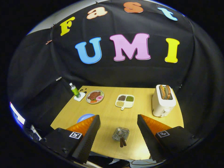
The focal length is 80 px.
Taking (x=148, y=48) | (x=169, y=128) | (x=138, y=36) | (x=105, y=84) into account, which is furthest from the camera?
(x=105, y=84)

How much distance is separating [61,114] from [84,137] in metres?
0.809

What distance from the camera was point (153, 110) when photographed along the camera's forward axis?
43.7cm

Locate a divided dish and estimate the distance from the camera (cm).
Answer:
(124,101), 64.2 cm

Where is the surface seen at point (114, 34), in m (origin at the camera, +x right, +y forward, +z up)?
(0.013, 0.559, 0.517)

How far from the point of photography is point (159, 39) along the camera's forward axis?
46.9 centimetres

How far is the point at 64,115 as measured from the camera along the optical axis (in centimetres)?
61.0

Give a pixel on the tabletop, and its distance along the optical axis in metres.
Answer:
(112, 116), 0.536 metres

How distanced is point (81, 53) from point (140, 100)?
2.769 feet

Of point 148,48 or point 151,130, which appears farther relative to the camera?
point 148,48

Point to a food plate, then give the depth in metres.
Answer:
(94, 96), 0.770 metres

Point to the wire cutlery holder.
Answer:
(120, 134)

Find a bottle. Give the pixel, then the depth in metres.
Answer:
(75,90), 0.782 metres

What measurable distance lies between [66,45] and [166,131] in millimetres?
1142

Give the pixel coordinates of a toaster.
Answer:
(163, 100)

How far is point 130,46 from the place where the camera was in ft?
1.982

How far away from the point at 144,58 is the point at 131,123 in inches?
25.54

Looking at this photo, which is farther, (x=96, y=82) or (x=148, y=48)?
(x=96, y=82)

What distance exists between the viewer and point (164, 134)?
0.175 feet

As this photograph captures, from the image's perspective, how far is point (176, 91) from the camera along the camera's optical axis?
76.2 centimetres

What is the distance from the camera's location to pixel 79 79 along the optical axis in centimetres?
106.2

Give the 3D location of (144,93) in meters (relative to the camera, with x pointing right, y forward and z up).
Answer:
(0.323, 0.698, -0.105)

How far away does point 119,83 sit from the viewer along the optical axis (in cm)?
89.2
